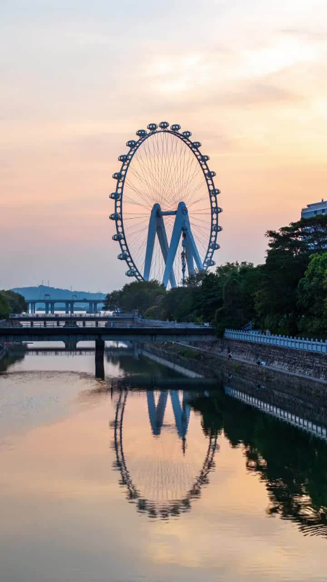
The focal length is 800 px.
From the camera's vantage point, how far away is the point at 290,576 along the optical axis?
22.0 m

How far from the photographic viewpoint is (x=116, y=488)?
31.1 meters

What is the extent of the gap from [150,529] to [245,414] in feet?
81.5

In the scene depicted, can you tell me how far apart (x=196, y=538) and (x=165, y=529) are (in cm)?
126

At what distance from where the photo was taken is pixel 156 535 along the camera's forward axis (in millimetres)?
25422

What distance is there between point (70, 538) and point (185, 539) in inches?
142

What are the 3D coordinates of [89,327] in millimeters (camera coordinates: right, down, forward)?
(-7242, 3522, 78062)

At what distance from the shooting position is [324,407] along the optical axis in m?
48.3

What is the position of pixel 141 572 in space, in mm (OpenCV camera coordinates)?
(-613, 7827, 22266)

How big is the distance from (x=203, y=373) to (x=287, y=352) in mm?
17243

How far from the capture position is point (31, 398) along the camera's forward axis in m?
56.5

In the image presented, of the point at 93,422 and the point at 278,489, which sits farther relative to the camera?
the point at 93,422

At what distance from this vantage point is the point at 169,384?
6769 cm

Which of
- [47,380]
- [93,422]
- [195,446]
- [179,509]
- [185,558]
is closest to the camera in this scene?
[185,558]

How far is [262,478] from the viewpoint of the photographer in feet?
109

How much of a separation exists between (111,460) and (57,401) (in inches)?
782

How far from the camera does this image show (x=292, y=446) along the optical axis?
3997 cm

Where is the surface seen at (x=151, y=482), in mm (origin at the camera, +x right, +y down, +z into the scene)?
(-469, 7751, 32406)

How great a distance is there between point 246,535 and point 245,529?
71 centimetres

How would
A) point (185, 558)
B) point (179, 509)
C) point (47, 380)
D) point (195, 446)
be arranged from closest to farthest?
point (185, 558) < point (179, 509) < point (195, 446) < point (47, 380)

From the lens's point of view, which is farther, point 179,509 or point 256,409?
point 256,409

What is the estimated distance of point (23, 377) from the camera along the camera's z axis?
7100 cm

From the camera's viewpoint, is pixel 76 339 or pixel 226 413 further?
pixel 76 339
